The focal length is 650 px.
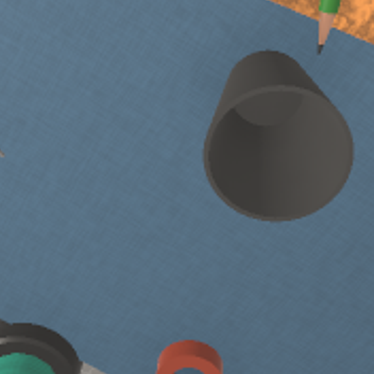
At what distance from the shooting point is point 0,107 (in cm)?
47.2

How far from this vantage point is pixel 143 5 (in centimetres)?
43.1

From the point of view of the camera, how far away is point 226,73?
0.450m

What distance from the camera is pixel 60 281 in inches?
21.26

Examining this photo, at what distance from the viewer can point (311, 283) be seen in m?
0.526

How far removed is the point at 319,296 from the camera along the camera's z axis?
532 mm
